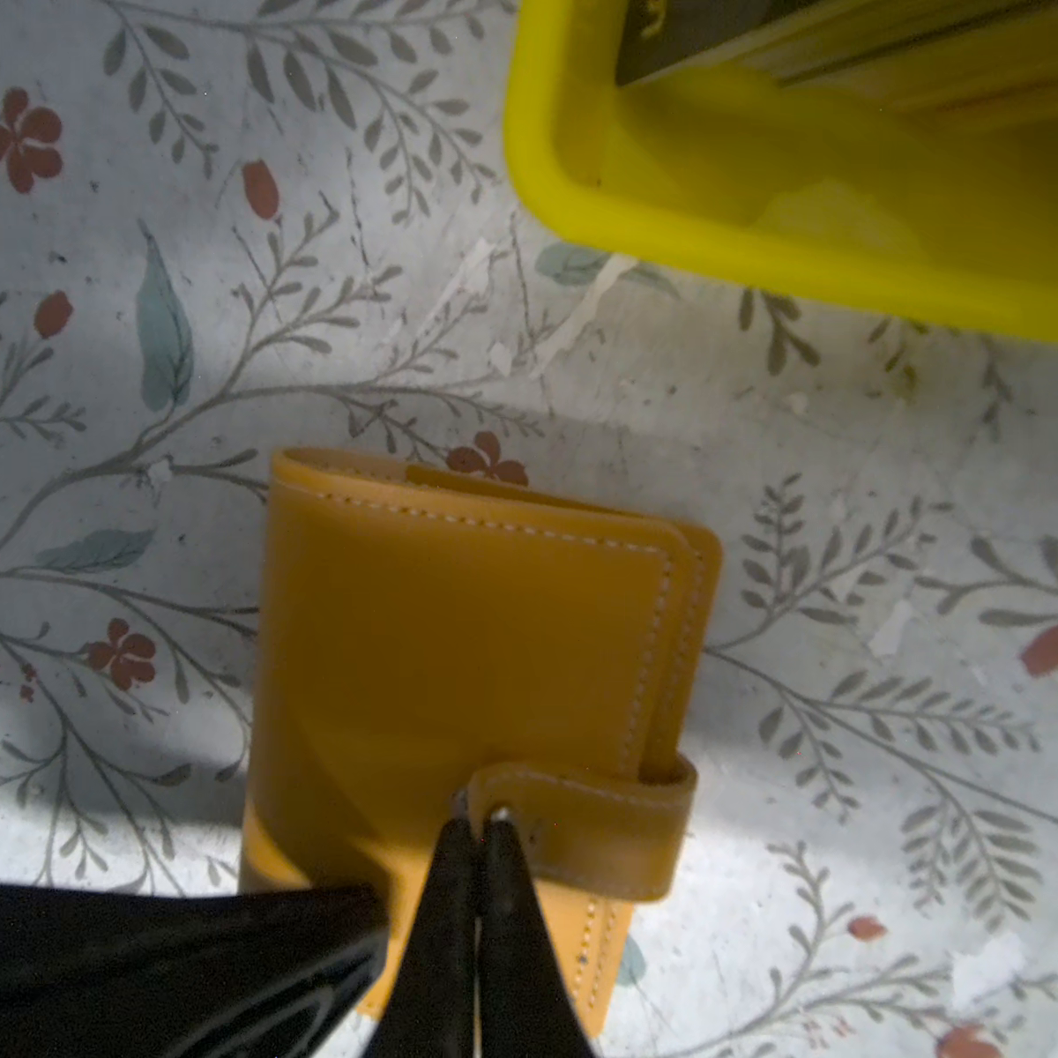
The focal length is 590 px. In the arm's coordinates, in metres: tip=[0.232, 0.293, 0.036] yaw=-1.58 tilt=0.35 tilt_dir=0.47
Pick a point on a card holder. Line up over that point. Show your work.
Card holder: at (453, 659)
Where the gripper would land: (499, 761)
Error right in the image ~ -0.004 m
Error up in the image ~ 0.028 m
Image right, in the arm's axes = (cos(yaw), sin(yaw)) = (cos(-1.58), sin(-1.58)) = (-0.009, -1.000)
Image up, in the arm's axes = (-sin(yaw), cos(yaw)) = (1.000, -0.009)
Move = error right * image right + error up * image up = -0.004 * (-0.009, -1.000) + 0.028 * (1.000, -0.009) = (0.028, 0.004) m
New position = tip + move = (0.232, 0.293) + (0.028, 0.004) = (0.260, 0.297) m
Length of the move = sqrt(0.028**2 + 0.004**2) = 0.028 m
Lined up to begin with (within 0.02 m)? 0.028 >= 0.02, so no
